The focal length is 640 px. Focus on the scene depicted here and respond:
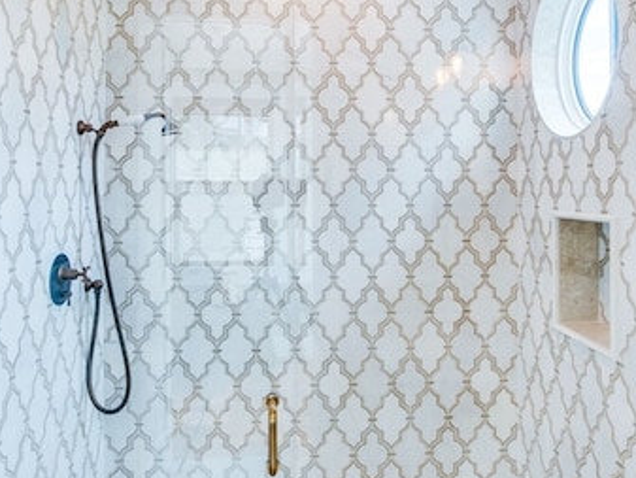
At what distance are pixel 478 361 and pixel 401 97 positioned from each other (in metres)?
0.97

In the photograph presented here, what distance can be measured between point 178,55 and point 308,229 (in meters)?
0.69

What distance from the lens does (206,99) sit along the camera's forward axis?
192cm

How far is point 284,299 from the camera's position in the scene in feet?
6.88

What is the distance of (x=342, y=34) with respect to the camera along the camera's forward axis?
214 cm

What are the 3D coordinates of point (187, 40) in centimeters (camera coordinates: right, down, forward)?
(-40, -61, 193)

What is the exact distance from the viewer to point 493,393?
2331 millimetres

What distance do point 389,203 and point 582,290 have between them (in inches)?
27.0

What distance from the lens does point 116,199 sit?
1.96 meters

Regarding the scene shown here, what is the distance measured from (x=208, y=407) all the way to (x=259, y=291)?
394 millimetres

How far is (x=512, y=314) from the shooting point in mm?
2311

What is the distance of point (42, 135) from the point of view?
176cm

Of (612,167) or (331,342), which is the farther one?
(331,342)

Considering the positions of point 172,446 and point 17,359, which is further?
point 172,446

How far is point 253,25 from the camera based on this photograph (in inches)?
77.4

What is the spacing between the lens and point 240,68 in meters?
1.95

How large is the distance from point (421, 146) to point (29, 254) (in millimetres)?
1290

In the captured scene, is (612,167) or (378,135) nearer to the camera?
(612,167)

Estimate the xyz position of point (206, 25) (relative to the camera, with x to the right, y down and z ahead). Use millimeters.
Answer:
(-346, -664, 1934)

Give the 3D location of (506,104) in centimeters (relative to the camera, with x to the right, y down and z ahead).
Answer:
(67, -48, 222)

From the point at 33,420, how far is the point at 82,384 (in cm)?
25
